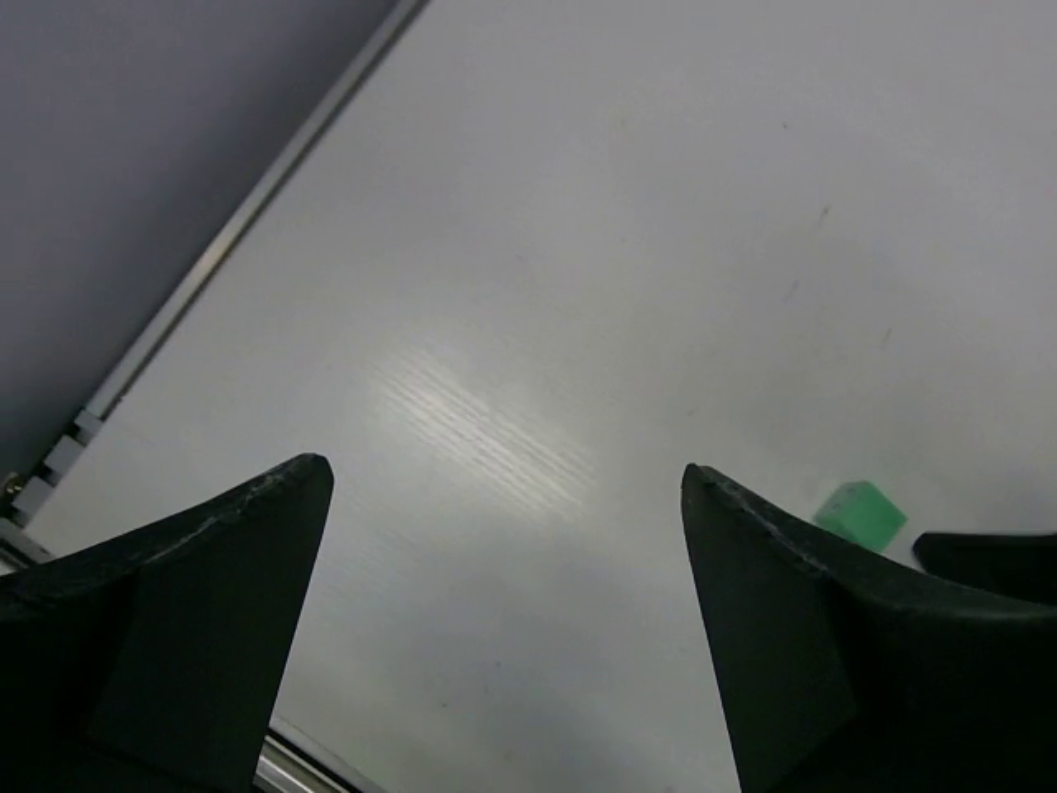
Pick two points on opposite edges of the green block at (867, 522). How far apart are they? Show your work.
Real size ≈ 3.8 cm
Endpoints: (833, 495), (889, 540)
Apparent size = √((889 - 833)² + (540 - 495)²) = 72 px
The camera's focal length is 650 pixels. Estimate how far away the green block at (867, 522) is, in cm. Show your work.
Distance from the camera = focal length · real size / apparent size = 650 · 3.8 / 72 = 34.3 cm
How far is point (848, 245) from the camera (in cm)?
40.6
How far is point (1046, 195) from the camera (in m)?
0.415
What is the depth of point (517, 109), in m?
0.417
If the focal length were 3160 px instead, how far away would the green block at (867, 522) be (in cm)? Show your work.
Distance from the camera = focal length · real size / apparent size = 3160 · 3.8 / 72 = 166.8 cm
